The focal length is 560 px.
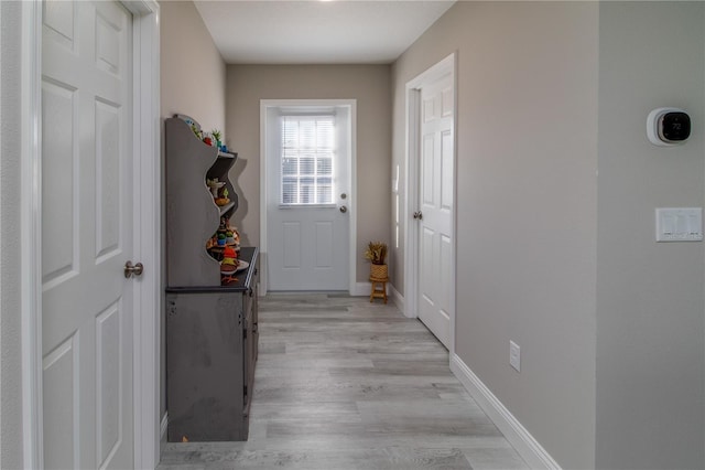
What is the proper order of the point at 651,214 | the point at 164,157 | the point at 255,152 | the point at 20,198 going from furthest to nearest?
the point at 255,152, the point at 164,157, the point at 651,214, the point at 20,198

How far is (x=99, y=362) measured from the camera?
190 cm

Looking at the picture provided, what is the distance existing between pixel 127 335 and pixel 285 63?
13.1ft

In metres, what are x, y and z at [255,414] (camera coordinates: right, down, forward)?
(-0.51, 0.94, 2.93)

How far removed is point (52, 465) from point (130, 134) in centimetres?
123

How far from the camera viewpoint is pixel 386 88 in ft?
18.8

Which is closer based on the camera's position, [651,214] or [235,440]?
[651,214]

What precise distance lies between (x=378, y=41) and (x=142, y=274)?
10.6 ft

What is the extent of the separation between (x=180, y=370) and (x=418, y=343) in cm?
209

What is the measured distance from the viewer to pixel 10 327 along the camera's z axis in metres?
1.15

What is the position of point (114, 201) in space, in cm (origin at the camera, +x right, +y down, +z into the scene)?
(-86, -12, 203)

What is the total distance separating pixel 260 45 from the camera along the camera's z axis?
4820mm

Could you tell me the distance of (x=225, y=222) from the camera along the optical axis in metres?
3.27

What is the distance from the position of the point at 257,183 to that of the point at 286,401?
3103 millimetres

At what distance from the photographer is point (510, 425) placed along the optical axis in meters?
2.62

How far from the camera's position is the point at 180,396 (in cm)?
258

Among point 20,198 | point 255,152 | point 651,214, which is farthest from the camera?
point 255,152

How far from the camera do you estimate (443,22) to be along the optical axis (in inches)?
153

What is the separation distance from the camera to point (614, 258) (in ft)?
6.30

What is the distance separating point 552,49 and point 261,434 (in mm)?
2150

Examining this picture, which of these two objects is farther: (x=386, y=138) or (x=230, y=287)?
(x=386, y=138)

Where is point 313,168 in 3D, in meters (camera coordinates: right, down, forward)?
(-0.42, -0.72, 6.04)

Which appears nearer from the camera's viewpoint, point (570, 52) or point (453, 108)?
point (570, 52)
